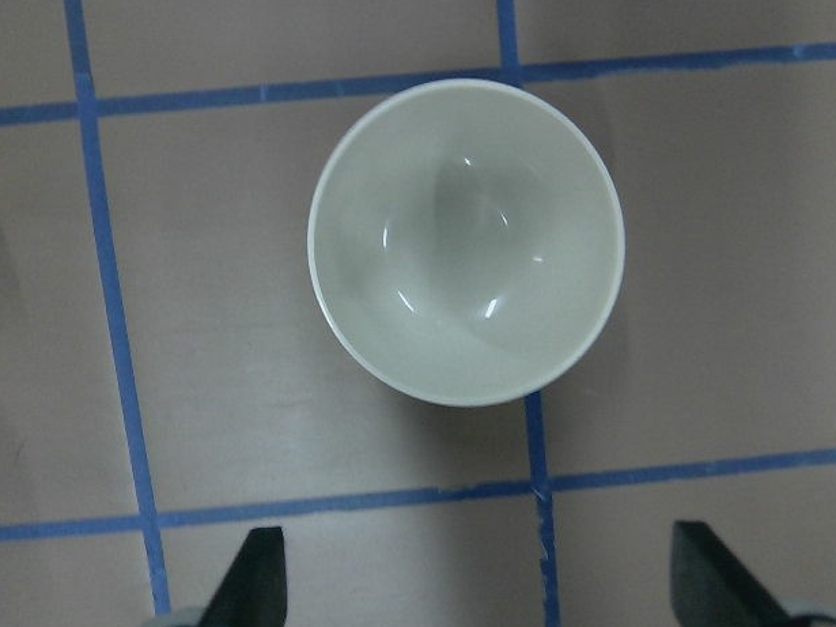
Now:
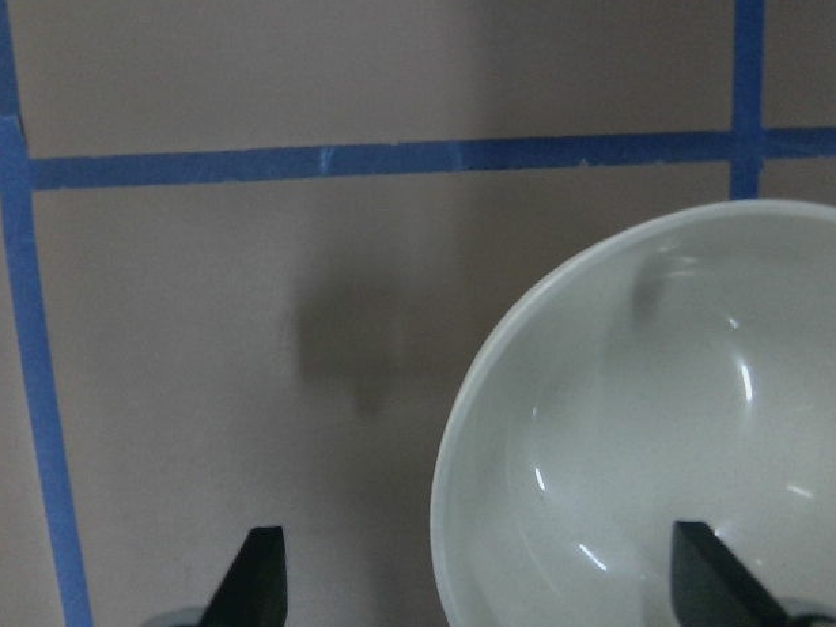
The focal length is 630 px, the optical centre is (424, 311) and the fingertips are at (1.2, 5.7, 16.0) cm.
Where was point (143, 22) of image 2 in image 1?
[157, 18]
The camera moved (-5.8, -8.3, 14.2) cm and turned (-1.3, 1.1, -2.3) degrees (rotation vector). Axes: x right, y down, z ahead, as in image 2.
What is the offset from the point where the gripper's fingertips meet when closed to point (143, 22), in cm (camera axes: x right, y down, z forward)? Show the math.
Match in image 1: (157, 18)
Lens distortion: small
With the camera's turn undone = (157, 18) rotated by (1.3, -1.1, 2.3) degrees = (152, -13)
Shift in y = -13 - 22 = -35 px
Pixels from centre = -13 - 311 = -324 px
Depth = (focal length * move down - pixels from centre * move ahead) / shift = (630 * (-8.3) - (-324) * 14.2) / (-35) = (-5229 - (-4600.8)) / (-35) = -628.2 / (-35) = 17.9 cm
Right of the camera = (x - centre x) * depth / focal length = (143 - 424) * 17.9 / 630 = -8.0 cm
Down from the camera = (y - centre y) * depth / focal length = (22 - 311) * 17.9 / 630 = -8.2 cm
Offset = (right, down, depth) - fingertips = (-8.0, -8.2, 17.9) - (1.2, 5.7, 16.0) = (-9.2, -13.9, 1.9) cm
Is that point where the fingertips would close? no
